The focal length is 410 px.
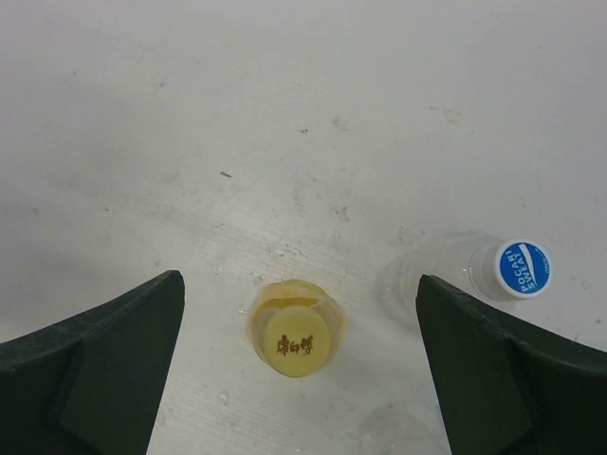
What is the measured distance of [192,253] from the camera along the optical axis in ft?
1.34

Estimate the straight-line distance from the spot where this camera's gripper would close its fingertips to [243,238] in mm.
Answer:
268

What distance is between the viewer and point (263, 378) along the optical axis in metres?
0.39

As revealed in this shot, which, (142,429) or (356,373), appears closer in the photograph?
(142,429)

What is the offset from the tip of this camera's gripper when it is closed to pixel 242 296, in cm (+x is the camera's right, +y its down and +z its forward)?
(-5.7, 4.9, 25.1)

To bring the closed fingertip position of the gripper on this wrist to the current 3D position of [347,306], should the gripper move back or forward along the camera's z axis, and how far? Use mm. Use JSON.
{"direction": "forward", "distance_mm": 249}

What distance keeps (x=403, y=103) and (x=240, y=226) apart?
216 millimetres

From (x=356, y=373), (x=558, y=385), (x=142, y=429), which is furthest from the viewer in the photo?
(x=356, y=373)

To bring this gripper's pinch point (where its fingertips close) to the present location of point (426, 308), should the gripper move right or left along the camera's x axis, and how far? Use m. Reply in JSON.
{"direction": "right", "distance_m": 0.042}

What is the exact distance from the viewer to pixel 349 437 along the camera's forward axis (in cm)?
37.7

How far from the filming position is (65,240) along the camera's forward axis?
0.41 meters

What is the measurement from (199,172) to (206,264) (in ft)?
0.31

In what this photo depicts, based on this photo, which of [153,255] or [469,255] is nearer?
[469,255]

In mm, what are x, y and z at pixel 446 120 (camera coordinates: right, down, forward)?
(152, -114, 436)

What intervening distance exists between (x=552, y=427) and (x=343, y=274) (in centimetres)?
33.8

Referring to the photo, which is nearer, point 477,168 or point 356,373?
point 356,373

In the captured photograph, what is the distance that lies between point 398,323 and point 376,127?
202mm

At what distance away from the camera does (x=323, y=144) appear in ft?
1.41

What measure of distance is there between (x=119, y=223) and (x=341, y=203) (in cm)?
22.4

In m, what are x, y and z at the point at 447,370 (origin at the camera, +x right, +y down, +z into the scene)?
(0.041, 0.040, 0.116)

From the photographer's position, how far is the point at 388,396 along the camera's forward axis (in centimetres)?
38.3

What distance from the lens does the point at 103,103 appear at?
0.44m

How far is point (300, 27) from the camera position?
1.494 ft

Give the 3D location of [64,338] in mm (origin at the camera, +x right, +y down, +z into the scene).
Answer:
(-49, 23, 83)

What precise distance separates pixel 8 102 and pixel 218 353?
346 mm

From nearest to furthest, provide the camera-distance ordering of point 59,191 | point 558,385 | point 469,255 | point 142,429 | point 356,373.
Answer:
1. point 558,385
2. point 142,429
3. point 469,255
4. point 356,373
5. point 59,191

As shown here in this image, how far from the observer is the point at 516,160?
1.403ft
